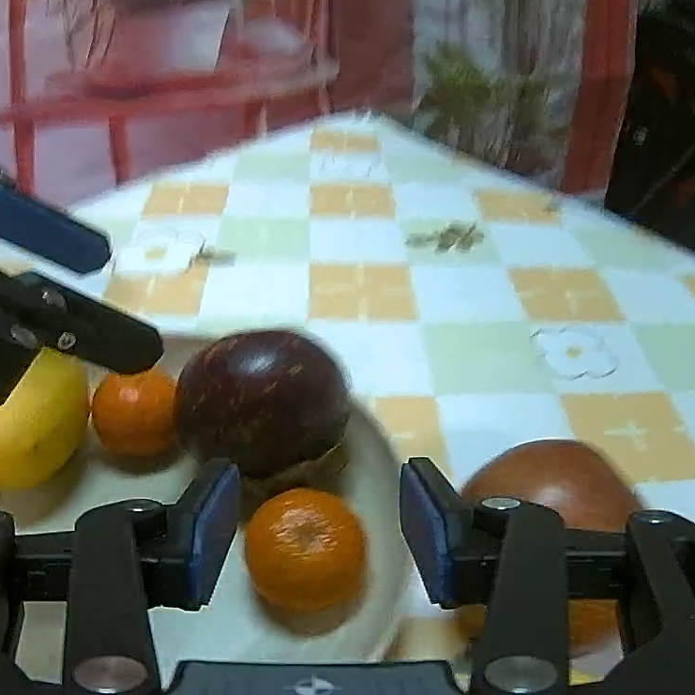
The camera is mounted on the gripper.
In top-left-origin pixel coordinates, is the y of the orange at (306,540) minus the y of the dark purple fruit at (264,400) negative or positive? Answer: positive
If the dark purple fruit at (264,400) is dragged toward the yellow fruit at (8,446), which side of the dark purple fruit at (264,400) trails, right or left? Answer: right
If I'm facing the camera, should I look to my right or left of the yellow fruit at (8,446) to find the orange at (306,540)? Answer: left
With image rows numbered from the top starting at zero, is the row number of the dark purple fruit at (264,400) smaller than that of the orange at (306,540)? Answer: yes
